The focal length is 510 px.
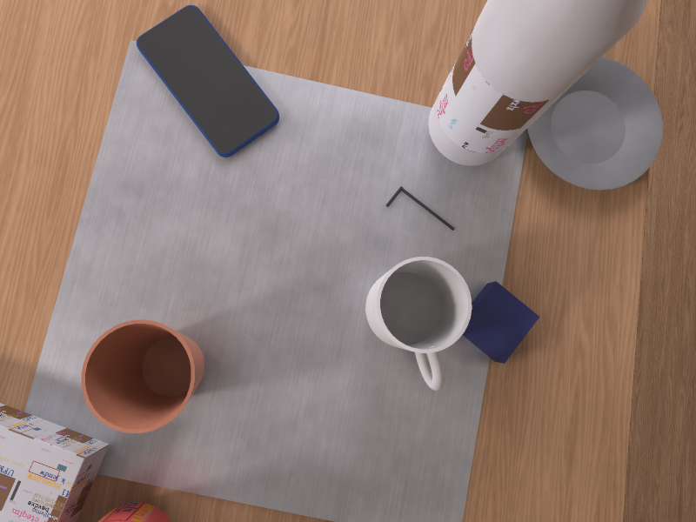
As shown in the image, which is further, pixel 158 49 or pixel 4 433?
pixel 158 49

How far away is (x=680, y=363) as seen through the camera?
53.67 inches

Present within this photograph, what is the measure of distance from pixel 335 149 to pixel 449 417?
293mm

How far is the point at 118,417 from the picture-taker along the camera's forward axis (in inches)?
16.23

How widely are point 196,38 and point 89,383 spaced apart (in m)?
0.352

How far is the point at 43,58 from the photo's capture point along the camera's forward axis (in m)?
0.529

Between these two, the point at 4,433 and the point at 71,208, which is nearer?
the point at 4,433

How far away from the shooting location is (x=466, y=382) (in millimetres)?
511

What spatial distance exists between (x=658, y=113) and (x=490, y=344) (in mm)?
305

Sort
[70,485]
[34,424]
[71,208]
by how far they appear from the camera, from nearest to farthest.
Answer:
[70,485] < [34,424] < [71,208]

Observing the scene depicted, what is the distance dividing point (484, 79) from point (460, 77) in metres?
0.039

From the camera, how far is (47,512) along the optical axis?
42.8cm

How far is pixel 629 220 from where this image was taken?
1.781 ft

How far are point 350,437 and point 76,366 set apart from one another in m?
0.271

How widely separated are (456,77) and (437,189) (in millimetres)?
129

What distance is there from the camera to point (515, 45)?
13.15 inches

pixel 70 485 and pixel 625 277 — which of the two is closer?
pixel 70 485

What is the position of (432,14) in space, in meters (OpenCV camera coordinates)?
(0.092, -0.268, 0.560)

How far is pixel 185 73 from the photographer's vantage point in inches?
20.72

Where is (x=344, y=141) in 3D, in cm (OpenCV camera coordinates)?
(-0.4, -12.4, 53.5)

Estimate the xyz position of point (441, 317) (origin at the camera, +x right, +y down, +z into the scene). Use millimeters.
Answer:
(92, 55, 508)

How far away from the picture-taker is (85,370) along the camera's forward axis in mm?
402

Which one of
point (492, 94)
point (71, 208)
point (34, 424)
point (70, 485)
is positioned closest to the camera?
point (492, 94)
